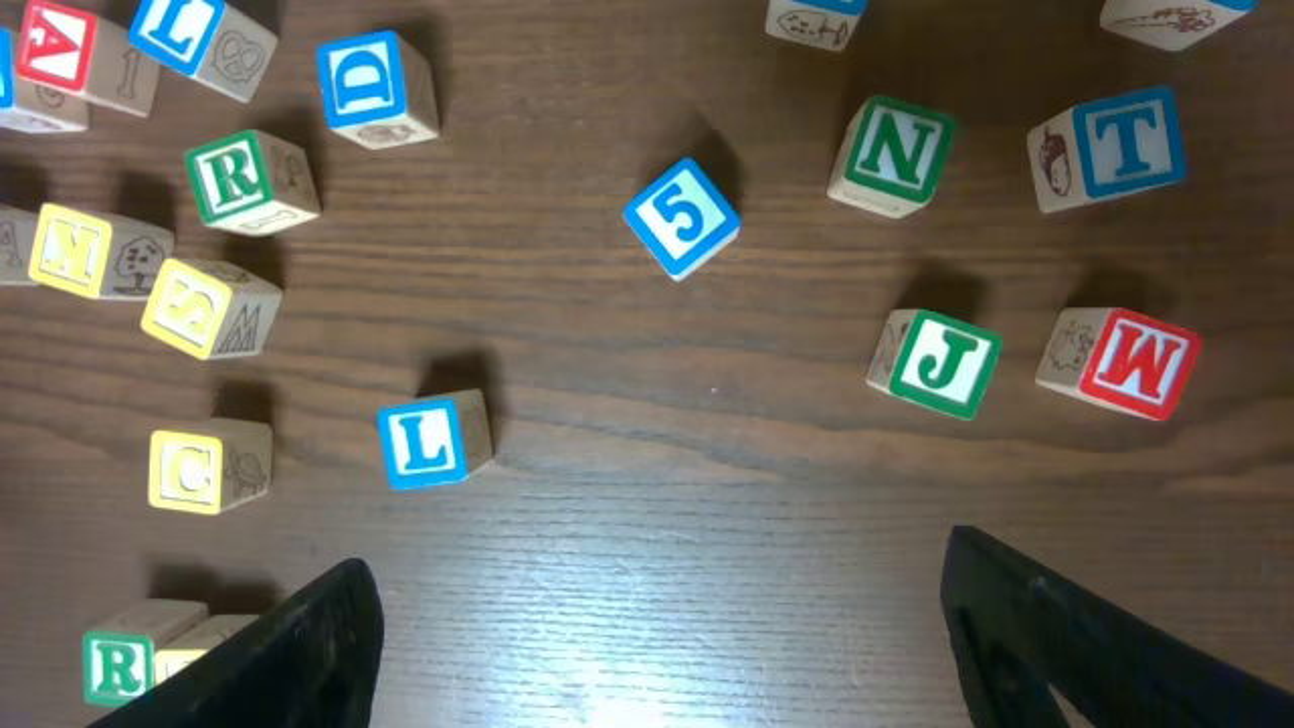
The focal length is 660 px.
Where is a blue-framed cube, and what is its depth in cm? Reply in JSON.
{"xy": [680, 215], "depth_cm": 22.1}
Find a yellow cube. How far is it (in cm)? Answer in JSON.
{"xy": [213, 304], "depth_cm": 24.1}
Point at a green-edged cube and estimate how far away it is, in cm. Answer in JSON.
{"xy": [937, 354], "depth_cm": 21.6}
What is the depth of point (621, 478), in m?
0.261
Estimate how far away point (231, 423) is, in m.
0.266
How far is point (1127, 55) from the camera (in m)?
0.231
